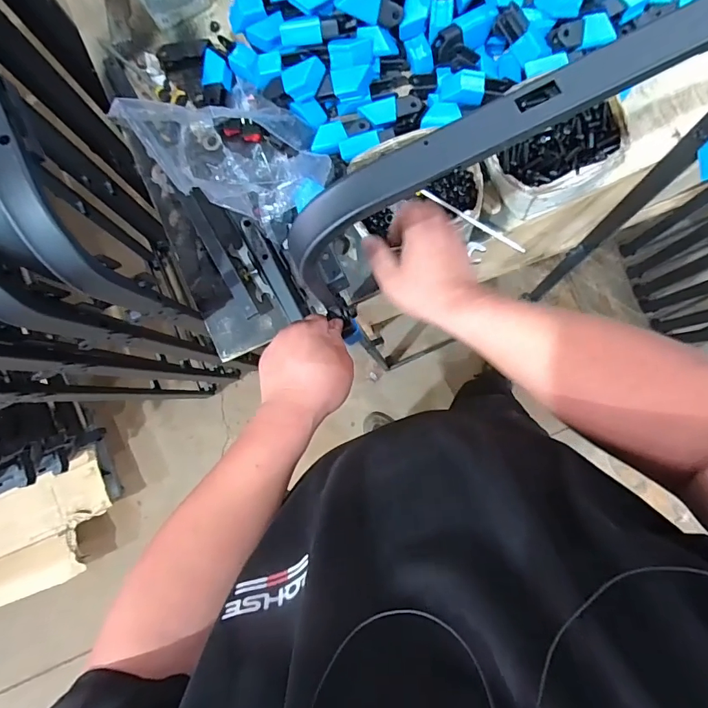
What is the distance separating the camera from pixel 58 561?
51.44 inches

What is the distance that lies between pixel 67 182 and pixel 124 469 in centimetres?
90.8

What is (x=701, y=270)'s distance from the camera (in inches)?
41.95

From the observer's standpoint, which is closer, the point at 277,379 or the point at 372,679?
the point at 372,679

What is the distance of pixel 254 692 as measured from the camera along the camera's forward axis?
0.702ft

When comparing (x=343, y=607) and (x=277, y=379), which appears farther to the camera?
(x=277, y=379)

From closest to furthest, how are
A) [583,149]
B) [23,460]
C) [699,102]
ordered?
1. [583,149]
2. [699,102]
3. [23,460]

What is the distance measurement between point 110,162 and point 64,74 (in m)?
0.245

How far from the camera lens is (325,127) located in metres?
0.606

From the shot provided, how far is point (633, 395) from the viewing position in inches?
12.28

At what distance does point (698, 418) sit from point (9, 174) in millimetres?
525

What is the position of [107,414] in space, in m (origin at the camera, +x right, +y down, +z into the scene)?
(-0.805, 0.197, 1.418)

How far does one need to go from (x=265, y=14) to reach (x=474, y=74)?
0.972ft

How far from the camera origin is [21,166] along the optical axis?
33.4cm

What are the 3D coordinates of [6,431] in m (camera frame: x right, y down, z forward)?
(-0.857, 0.192, 1.072)

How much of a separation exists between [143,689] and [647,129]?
0.810 m

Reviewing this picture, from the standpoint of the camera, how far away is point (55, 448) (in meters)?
1.175

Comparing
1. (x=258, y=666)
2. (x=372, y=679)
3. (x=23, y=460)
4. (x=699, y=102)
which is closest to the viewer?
(x=372, y=679)

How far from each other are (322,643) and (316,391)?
218 millimetres

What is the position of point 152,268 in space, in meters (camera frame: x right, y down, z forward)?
(-0.634, -0.270, 1.368)

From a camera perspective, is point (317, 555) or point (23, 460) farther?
point (23, 460)

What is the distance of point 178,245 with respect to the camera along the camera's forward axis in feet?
2.107

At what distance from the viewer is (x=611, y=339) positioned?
326 mm
